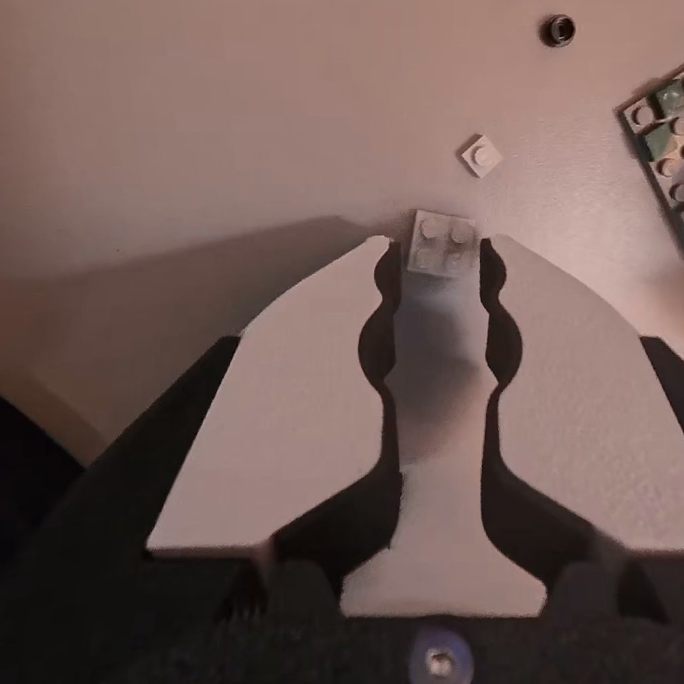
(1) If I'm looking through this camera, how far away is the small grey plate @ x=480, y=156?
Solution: 13.2 centimetres
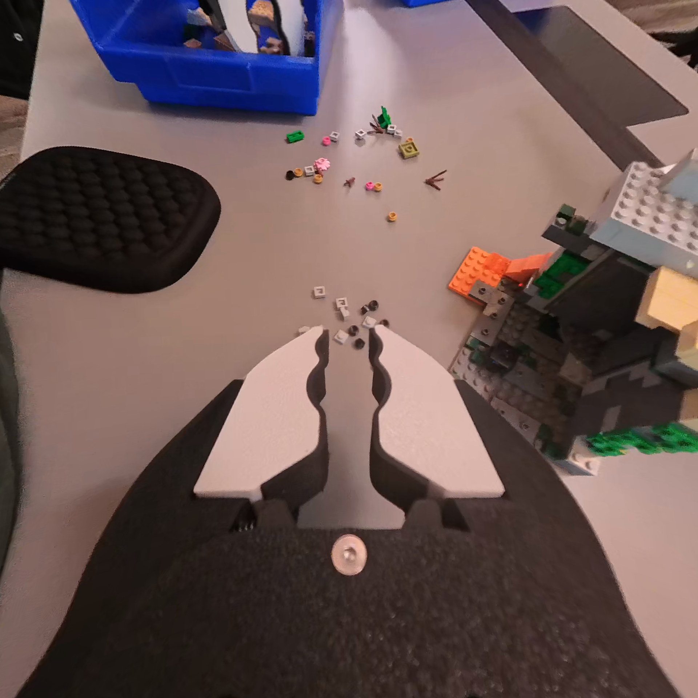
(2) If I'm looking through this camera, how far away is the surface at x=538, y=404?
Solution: 19.6 centimetres
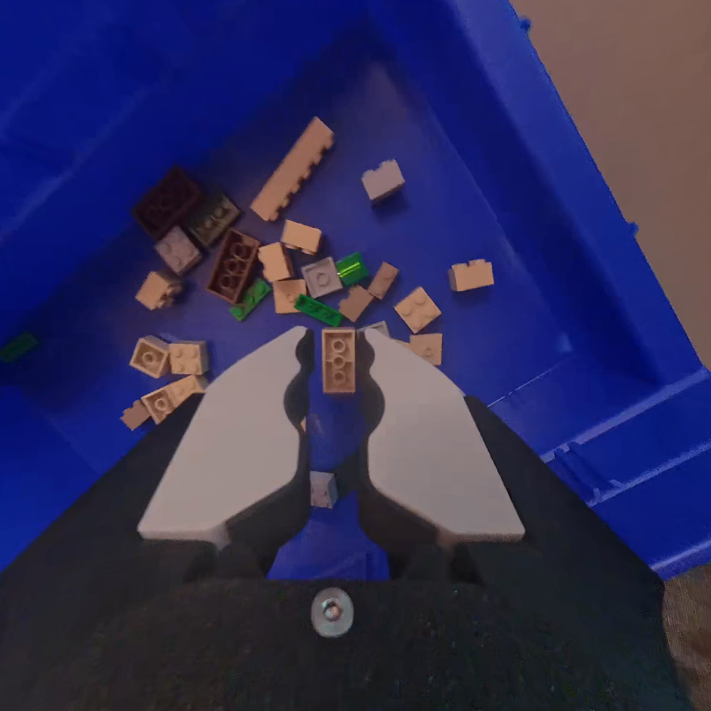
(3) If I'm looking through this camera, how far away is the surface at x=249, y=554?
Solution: 5.7 centimetres
